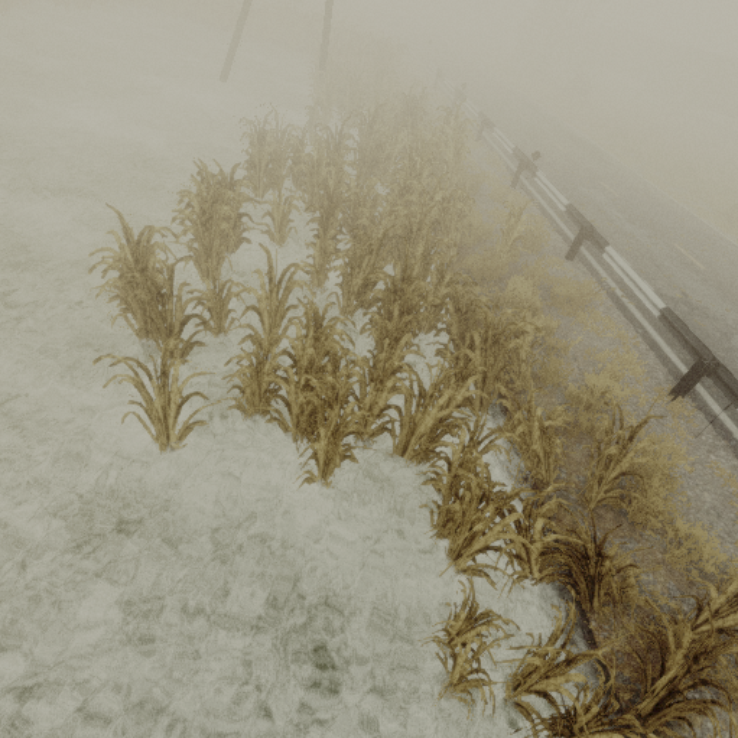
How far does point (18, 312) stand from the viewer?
6.94 meters

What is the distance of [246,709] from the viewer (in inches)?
155

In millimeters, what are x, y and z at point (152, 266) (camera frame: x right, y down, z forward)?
(-2723, -1283, 5886)

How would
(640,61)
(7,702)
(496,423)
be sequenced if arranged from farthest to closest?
(640,61), (496,423), (7,702)

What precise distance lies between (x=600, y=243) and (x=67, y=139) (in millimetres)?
13310

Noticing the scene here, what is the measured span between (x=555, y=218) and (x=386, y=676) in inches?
503

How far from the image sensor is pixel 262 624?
447cm

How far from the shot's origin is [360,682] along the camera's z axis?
14.0 feet

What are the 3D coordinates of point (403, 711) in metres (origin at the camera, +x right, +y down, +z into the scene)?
(0.32, 3.12, 4.16)

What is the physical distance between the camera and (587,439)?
6.66 m

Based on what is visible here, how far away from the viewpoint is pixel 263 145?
33.8 feet

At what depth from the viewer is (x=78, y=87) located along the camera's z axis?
48.8 feet

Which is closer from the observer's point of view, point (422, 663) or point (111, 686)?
point (111, 686)

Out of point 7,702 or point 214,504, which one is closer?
point 7,702

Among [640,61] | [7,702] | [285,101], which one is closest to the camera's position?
[7,702]

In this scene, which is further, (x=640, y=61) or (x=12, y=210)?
(x=640, y=61)

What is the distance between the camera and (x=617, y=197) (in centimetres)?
1630

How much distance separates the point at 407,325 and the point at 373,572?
3111mm

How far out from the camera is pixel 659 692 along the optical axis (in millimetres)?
3746

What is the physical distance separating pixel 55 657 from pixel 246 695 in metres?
1.65

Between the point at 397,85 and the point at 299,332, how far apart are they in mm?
17383

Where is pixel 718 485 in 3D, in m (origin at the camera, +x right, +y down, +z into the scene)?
(4.99, 1.68, 6.49)
